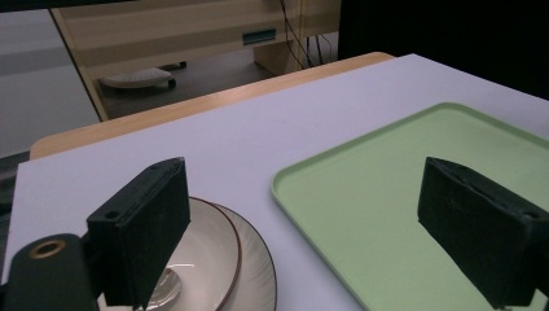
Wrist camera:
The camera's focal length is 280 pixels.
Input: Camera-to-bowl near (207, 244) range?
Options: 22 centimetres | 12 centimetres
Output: 22 centimetres
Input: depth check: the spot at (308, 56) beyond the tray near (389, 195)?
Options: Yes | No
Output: Yes
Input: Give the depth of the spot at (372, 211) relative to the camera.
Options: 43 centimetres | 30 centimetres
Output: 30 centimetres
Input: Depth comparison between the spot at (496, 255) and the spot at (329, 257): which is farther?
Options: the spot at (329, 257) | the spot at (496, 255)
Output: the spot at (329, 257)
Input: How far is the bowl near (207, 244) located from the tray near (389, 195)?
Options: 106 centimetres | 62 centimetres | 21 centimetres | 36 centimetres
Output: 21 centimetres
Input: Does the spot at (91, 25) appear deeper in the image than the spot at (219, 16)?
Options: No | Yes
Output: No
